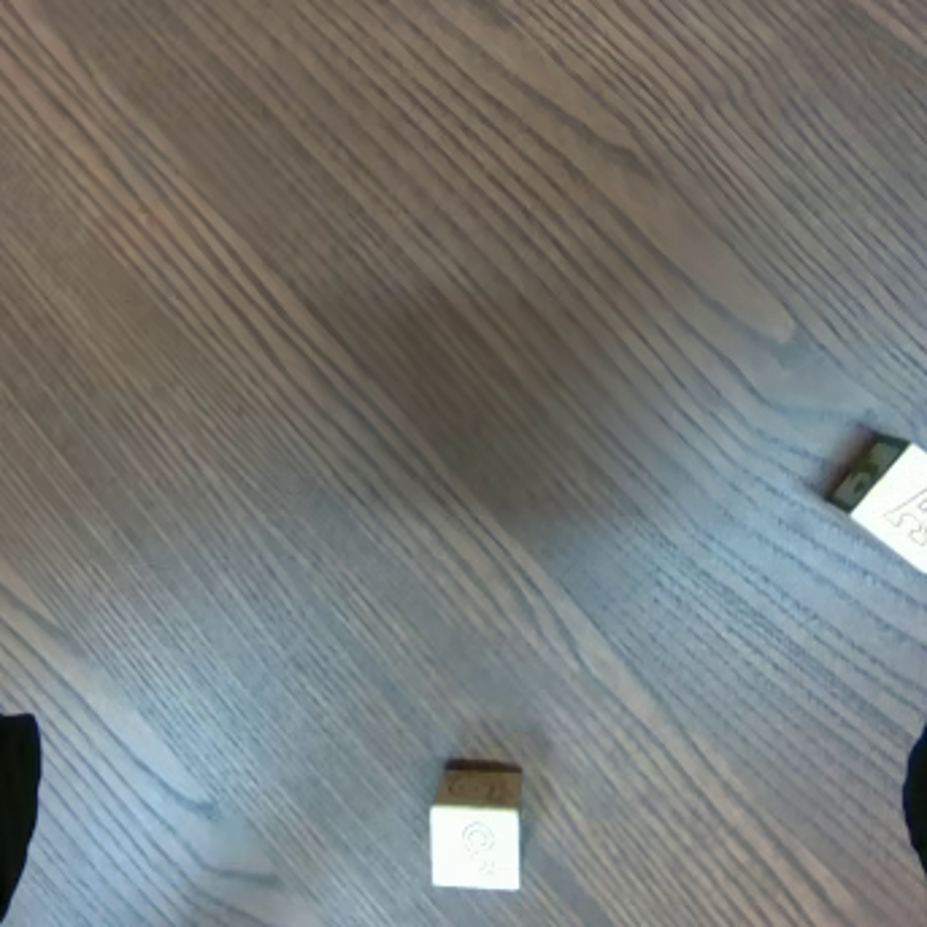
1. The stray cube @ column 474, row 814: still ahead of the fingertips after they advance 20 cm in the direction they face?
Nope
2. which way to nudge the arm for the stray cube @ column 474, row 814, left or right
Right
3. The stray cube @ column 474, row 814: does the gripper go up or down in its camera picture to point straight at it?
Down
